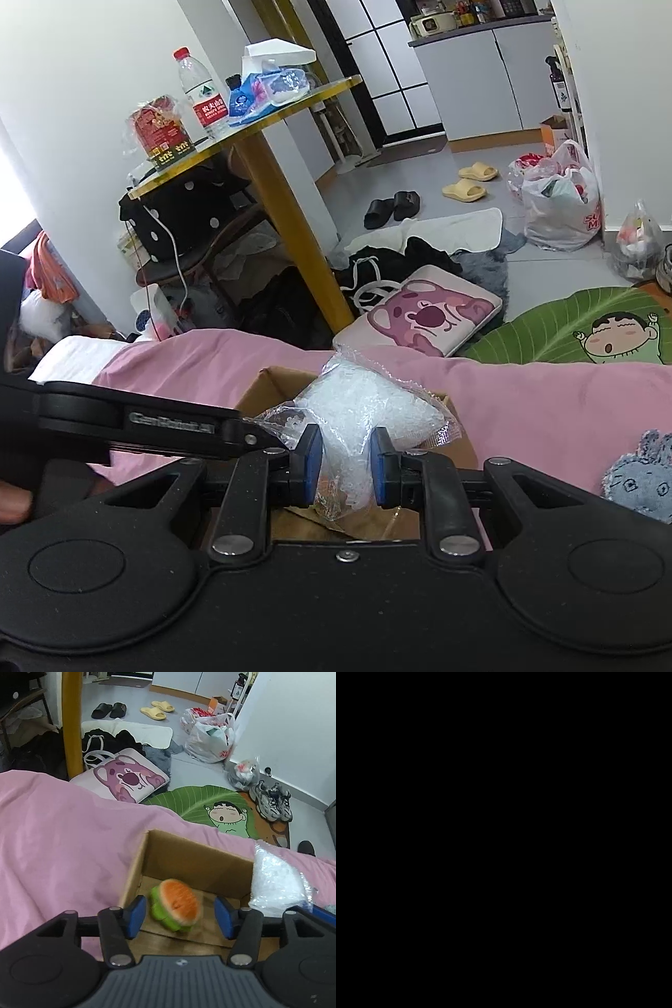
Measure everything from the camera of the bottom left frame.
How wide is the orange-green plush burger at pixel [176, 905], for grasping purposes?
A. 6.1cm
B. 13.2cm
A
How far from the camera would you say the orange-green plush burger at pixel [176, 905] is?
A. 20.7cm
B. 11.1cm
A
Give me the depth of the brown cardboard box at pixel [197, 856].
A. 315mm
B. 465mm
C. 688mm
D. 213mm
D
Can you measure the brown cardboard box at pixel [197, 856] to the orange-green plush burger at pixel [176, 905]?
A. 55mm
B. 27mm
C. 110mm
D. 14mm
A
